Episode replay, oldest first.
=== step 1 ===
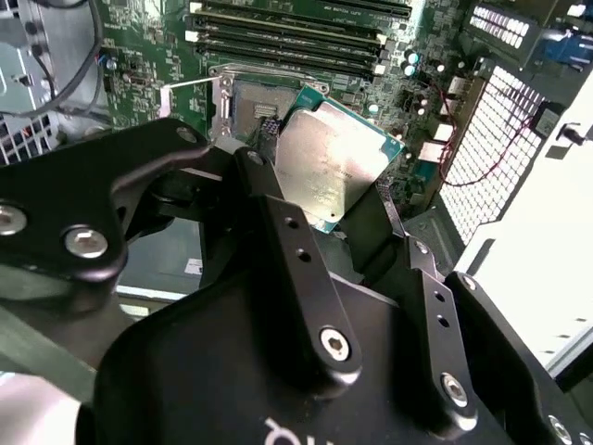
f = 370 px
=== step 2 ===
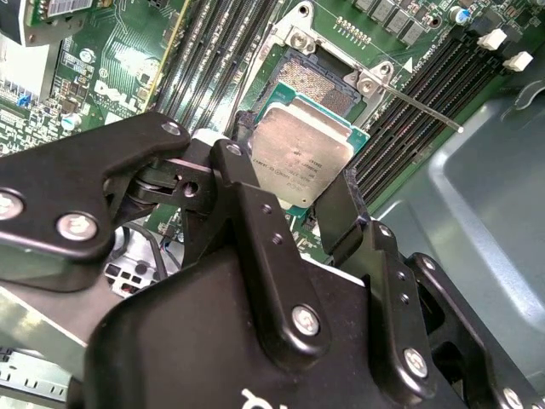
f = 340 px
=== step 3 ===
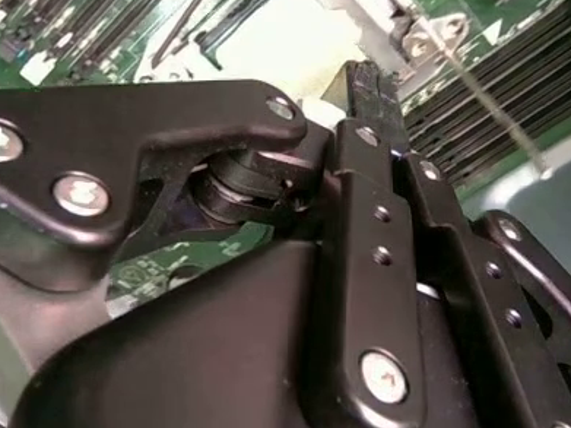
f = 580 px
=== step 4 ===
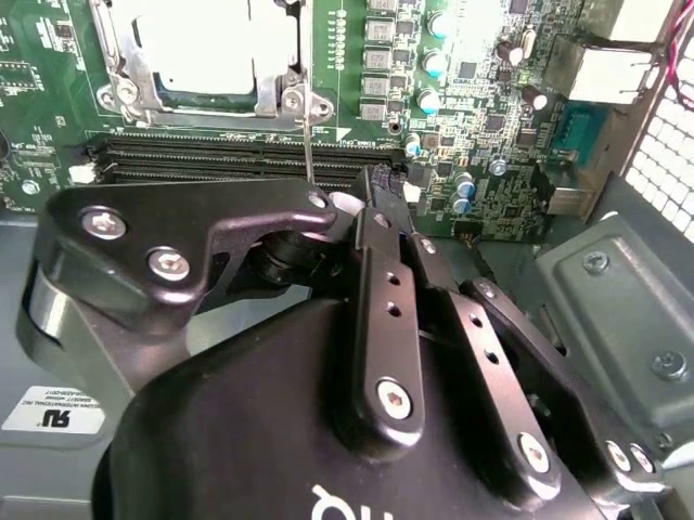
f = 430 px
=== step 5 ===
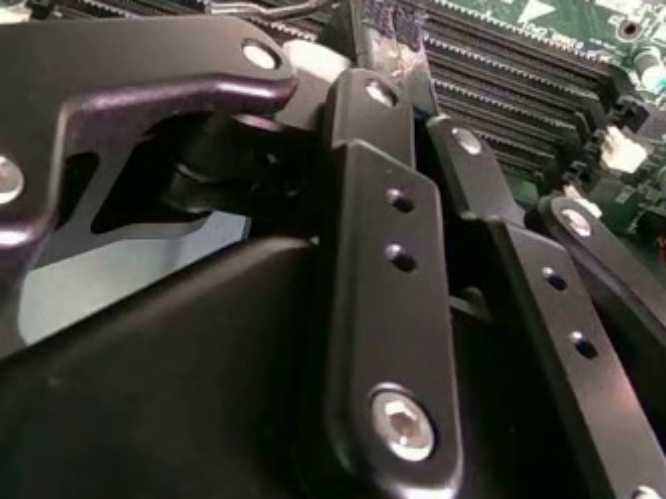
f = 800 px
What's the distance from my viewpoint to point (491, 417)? Depth: 0.087 m.
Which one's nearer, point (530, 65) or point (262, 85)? Point (262, 85) is closest.
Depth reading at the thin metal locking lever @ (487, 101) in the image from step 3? Depth: 0.201 m.
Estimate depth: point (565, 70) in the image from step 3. Close to 0.191 m.
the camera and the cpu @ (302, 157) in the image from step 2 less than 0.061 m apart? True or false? false
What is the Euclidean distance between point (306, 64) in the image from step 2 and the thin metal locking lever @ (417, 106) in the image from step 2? Looks like 0.070 m.
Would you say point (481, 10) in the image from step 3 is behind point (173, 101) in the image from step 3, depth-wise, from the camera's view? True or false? true
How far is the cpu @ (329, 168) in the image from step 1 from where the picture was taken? Looks like 0.149 m.
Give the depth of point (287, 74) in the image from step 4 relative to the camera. 0.175 m.
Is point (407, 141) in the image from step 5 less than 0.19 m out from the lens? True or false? true
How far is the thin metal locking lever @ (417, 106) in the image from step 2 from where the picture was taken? Its depth is about 0.197 m.
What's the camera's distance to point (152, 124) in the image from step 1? It's roughly 0.103 m from the lens.
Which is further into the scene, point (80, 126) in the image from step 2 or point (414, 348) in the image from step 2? Farther: point (80, 126) in the image from step 2
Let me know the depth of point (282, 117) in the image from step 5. Its depth is about 0.117 m.
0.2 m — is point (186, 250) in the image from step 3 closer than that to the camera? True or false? false
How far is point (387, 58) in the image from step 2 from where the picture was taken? About 0.186 m from the camera.
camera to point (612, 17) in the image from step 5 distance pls Somewhere near 0.185 m.
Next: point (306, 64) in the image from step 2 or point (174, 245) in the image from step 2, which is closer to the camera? That would be point (306, 64) in the image from step 2.
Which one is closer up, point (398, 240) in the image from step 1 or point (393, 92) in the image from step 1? Point (398, 240) in the image from step 1 is nearer the lens.
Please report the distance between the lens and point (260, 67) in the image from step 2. The camera is 0.191 m from point (260, 67) in the image from step 2.
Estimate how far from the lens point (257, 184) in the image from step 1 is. Estimated at 0.105 m.
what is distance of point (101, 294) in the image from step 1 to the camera Depth: 0.063 m.
